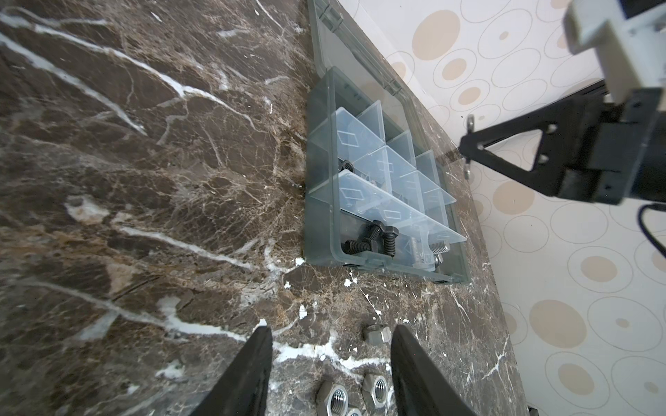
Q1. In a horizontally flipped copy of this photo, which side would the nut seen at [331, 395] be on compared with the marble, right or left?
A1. left

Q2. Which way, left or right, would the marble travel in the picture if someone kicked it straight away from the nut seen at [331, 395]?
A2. left

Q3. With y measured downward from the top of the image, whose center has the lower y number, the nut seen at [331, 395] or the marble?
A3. the marble

